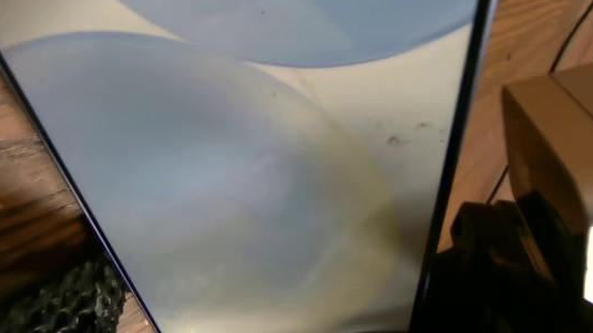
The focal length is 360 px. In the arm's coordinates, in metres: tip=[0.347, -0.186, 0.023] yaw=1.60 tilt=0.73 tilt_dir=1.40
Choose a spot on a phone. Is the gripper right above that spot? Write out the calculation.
Phone: pixel (238, 69)
Spot straight below the gripper: (294, 261)
Gap right in the image ~ -0.009 m
Gap up in the image ~ 0.056 m
Image right, in the arm's axes = (cos(yaw), sin(yaw)) = (cos(1.60), sin(1.60)) = (-0.029, 1.000)
Image up, in the arm's axes = (-sin(yaw), cos(yaw)) = (-1.000, -0.029)
Move = gap right * image right + gap up * image up = -0.009 * (-0.029, 1.000) + 0.056 * (-1.000, -0.029) = (-0.056, -0.011) m
Goal = tip + move = (0.347, -0.186) + (-0.056, -0.011) = (0.291, -0.197) m
Length of the move = sqrt((-0.056)**2 + (-0.011)**2) = 0.057 m
Lined up (within 0.02 m)? 0.057 >= 0.02, so no
